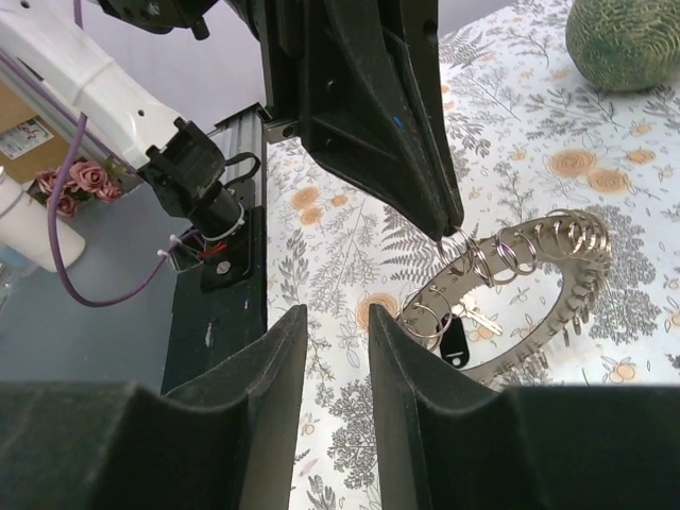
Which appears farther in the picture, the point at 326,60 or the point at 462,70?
the point at 462,70

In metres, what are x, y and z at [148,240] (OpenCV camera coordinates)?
(-0.294, -0.029, 0.637)

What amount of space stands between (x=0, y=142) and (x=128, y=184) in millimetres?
298

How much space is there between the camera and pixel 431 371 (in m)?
0.09

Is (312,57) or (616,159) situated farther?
(616,159)

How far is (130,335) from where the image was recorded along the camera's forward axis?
51.2 centimetres

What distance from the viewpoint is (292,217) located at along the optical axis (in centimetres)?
52.3

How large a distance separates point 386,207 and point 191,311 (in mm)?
256

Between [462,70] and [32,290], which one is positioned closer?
[462,70]

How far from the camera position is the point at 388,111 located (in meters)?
0.16

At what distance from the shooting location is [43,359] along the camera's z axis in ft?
1.82

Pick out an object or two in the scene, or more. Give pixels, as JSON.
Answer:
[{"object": "band", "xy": [496, 366]}]

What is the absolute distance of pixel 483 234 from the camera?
0.39 meters

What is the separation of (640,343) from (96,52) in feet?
1.75

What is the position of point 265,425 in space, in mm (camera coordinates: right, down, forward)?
(-13, 28, 71)

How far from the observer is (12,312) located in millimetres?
672

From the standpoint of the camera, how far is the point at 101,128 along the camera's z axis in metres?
0.42

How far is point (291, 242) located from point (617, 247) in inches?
12.72
